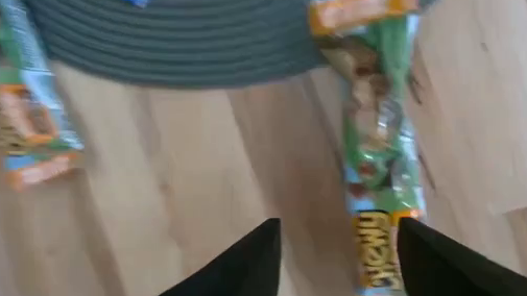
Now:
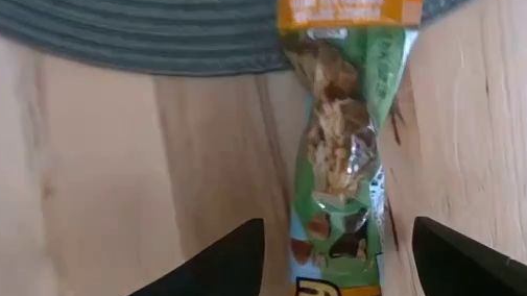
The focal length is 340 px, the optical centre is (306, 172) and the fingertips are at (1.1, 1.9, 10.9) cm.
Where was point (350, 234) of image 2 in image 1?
[392, 173]
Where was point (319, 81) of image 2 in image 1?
[350, 66]
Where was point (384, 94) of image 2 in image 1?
[399, 65]
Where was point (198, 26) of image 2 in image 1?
[255, 45]
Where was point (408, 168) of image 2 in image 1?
[431, 120]
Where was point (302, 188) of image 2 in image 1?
[350, 142]
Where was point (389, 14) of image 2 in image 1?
[393, 6]
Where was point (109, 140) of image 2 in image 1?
[201, 142]
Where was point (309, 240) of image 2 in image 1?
[362, 181]
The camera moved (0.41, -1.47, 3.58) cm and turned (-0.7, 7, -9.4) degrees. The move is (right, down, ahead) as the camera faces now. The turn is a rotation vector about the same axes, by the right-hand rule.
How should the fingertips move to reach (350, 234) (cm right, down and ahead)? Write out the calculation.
Same point in image 1: (392, 173)
Lens distortion: small
With the camera's turn undone = (392, 173) rotated by (0.7, -7, 9.4) degrees = (348, 179)
Parallax in y = 179 - 234 = -55 px
Pixels from centre = 179 - 172 = 7 px
Depth = (focal length * move down - pixels from centre * move ahead) / parallax = (340 * (-1.47) - 7 * 3.58) / (-55) = (-499.8 - 25.06) / (-55) = -524.86 / (-55) = 9.5 cm
Right of the camera = (x - centre x) * depth / focal length = (350 - 306) * 9.5 / 340 = 1.2 cm
Down from the camera = (y - centre y) * depth / focal length = (234 - 172) * 9.5 / 340 = 1.7 cm
From the fingertips = (right, down, depth) - fingertips = (1.2, 1.7, 9.5) - (1.1, 1.9, 10.9) = (0.1, -0.2, -1.4) cm
Would the fingertips close on that exact spot? yes
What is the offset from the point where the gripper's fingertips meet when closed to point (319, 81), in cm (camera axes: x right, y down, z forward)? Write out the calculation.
Same point in image 1: (350, 66)
Lens distortion: small
With the camera's turn undone = (350, 66) rotated by (0.7, -7, 9.4) degrees = (325, 68)
Parallax in y = 68 - 81 = -13 px
Pixels from centre = 68 - 172 = -104 px
Depth = (focal length * move down - pixels from centre * move ahead) / parallax = (340 * (-1.47) - (-104) * 3.58) / (-13) = (-499.8 - (-372.32)) / (-13) = -127.48 / (-13) = 9.8 cm
Right of the camera = (x - centre x) * depth / focal length = (319 - 306) * 9.8 / 340 = 0.4 cm
Down from the camera = (y - centre y) * depth / focal length = (81 - 172) * 9.8 / 340 = -2.6 cm
From the fingertips = (right, down, depth) - fingertips = (0.4, -2.6, 9.8) - (1.1, 1.9, 10.9) = (-0.7, -4.5, -1.1) cm
Would the fingertips close on that exact spot? no
